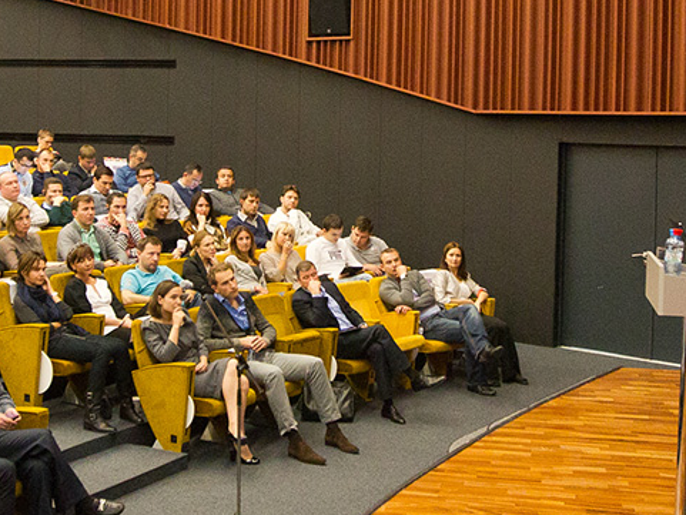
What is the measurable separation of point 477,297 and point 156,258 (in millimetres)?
2151

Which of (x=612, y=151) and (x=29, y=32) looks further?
(x=29, y=32)

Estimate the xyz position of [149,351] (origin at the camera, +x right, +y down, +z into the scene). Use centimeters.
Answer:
(-80, 39, 491)

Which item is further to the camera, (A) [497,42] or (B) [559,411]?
(A) [497,42]

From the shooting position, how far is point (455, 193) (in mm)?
8401

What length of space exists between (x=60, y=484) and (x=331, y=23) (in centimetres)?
559

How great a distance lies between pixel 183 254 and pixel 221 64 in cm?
267

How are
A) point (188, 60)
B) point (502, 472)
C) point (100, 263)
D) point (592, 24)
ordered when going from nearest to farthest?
point (502, 472)
point (100, 263)
point (592, 24)
point (188, 60)

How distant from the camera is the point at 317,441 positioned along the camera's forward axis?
5362 millimetres

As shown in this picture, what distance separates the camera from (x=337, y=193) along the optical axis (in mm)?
8794

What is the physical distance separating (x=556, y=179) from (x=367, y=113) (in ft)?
4.82

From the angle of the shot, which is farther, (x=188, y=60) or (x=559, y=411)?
(x=188, y=60)

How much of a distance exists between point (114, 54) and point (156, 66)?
1.16ft

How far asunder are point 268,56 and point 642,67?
2.76 m

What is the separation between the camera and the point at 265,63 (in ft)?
29.6

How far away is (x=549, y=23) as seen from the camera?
800 cm

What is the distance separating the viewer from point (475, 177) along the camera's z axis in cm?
833

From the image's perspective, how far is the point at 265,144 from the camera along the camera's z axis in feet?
29.7

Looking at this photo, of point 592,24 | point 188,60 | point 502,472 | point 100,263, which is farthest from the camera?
point 188,60

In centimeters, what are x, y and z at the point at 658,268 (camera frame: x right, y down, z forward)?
(91, 4, 358)

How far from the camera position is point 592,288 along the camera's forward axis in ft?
26.5

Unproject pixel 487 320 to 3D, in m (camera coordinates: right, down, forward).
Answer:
(0.80, 0.35, 6.79)

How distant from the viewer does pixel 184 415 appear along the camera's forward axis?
481cm
